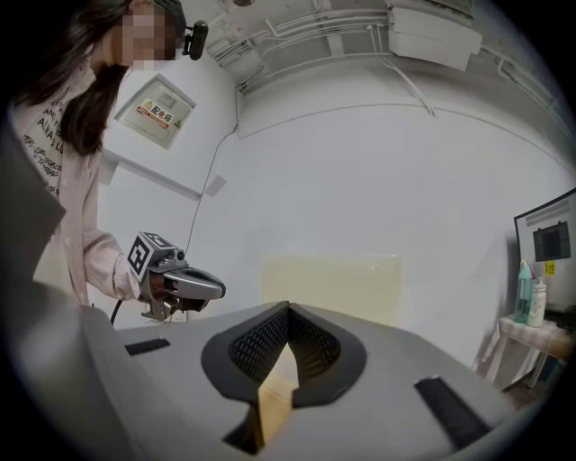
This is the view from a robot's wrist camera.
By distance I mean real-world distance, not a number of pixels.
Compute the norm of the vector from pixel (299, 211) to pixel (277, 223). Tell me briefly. Estimated: 139 mm.
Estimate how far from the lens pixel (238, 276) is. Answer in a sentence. The depth is 772 mm.
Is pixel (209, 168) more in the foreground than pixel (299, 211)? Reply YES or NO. NO.
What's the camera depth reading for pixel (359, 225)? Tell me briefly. Around 590 mm.
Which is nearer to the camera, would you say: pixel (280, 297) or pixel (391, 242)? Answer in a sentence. It looks like pixel (280, 297) is nearer.
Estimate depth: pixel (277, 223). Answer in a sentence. I'd say 750 mm.
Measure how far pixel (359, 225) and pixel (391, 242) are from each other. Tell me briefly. approx 167 mm
